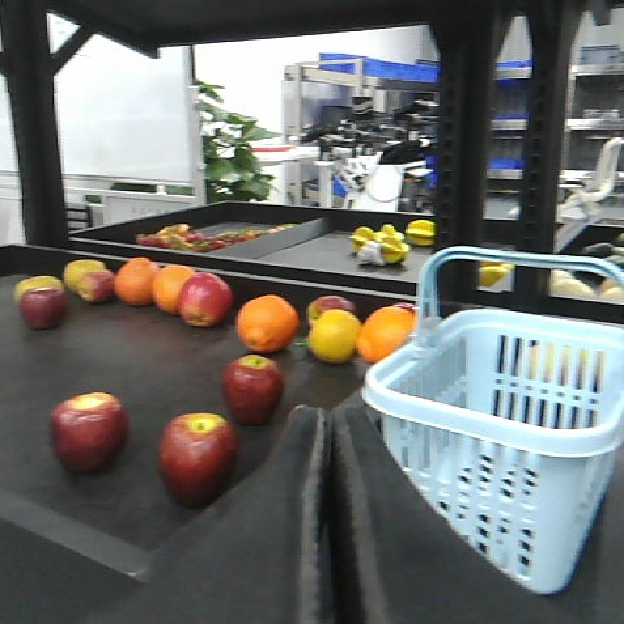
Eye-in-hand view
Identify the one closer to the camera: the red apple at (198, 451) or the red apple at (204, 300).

The red apple at (198, 451)

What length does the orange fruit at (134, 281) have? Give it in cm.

9.7 cm

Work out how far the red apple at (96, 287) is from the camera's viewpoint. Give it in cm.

130.4 cm

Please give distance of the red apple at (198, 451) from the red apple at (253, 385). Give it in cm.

16.9 cm

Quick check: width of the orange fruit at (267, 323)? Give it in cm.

9.7 cm

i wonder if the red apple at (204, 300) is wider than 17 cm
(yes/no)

No

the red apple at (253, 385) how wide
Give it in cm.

7.2 cm

